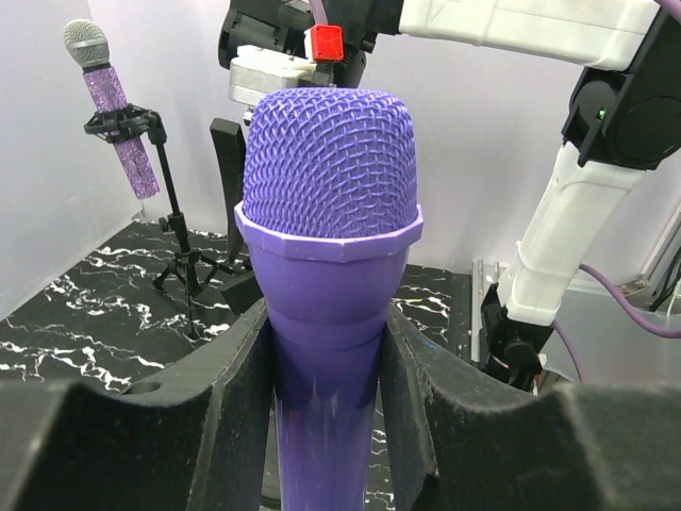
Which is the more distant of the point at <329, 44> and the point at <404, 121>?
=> The point at <329, 44> lies farther out.
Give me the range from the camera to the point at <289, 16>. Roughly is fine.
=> The camera is 0.33 meters from the point at <289, 16>.
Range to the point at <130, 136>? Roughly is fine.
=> That's 0.58 meters.
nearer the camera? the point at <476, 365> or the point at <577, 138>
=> Going with the point at <577, 138>.
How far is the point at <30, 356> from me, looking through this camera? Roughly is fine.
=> Roughly 0.61 meters from the viewpoint.
